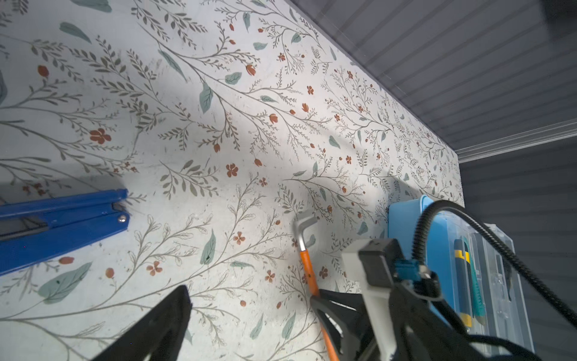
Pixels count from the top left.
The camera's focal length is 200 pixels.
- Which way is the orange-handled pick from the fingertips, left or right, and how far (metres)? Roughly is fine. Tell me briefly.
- 0.03 metres right, roughly.
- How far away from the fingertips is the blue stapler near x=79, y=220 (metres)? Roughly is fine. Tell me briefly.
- 0.17 metres, roughly.
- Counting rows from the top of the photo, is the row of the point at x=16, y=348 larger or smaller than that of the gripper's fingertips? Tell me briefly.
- The row number is larger for the point at x=16, y=348.
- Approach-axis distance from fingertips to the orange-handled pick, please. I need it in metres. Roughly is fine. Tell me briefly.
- Close to 0.19 metres.
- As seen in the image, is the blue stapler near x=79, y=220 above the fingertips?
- Yes.
